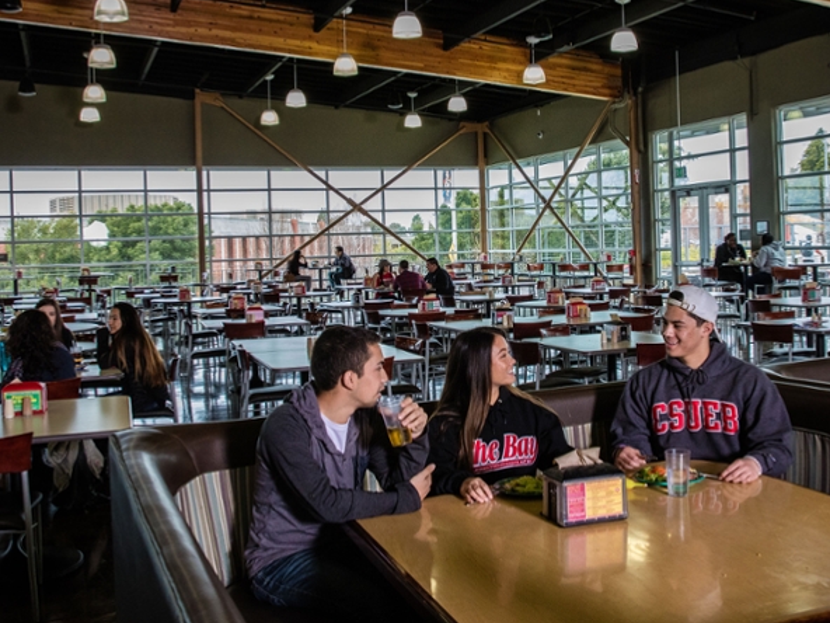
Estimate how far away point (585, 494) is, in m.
2.033
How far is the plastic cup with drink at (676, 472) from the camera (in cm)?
226.0
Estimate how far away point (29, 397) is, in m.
3.695
